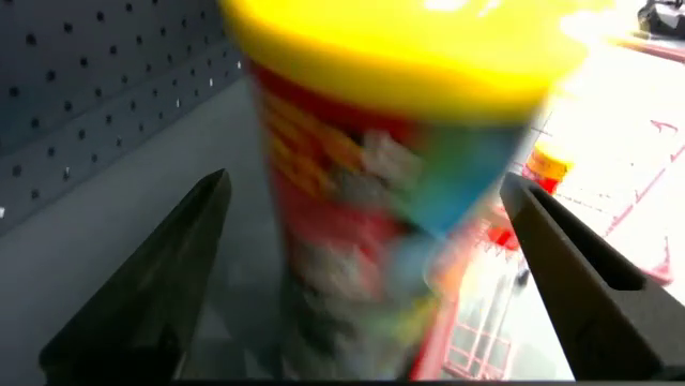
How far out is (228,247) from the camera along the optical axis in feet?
0.827

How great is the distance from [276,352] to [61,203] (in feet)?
0.671

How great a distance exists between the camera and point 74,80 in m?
0.251

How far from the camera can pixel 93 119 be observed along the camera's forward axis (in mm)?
274

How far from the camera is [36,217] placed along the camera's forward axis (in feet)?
0.831

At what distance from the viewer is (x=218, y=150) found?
1.064 ft

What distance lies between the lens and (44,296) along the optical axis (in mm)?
214

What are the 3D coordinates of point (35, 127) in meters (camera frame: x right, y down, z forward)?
(-0.213, -0.054, 0.240)

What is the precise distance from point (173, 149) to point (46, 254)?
129 millimetres

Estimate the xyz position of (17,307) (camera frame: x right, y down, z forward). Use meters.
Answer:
(-0.195, 0.061, 0.208)

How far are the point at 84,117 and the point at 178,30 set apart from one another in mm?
115

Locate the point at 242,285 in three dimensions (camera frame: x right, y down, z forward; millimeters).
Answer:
(-66, 54, 232)

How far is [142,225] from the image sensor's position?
257mm

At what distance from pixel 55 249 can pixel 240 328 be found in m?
0.143

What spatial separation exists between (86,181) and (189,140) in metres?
0.091

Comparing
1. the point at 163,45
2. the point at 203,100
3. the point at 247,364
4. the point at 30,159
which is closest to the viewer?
the point at 247,364

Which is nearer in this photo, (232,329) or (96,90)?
(232,329)

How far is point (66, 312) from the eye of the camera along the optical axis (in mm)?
209

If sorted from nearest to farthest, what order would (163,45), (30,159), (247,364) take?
(247,364)
(30,159)
(163,45)

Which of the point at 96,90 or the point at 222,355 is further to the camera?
the point at 96,90

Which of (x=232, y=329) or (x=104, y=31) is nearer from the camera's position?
(x=232, y=329)

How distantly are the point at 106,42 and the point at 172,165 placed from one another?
10.4cm

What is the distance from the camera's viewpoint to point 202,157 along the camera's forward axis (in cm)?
31.7
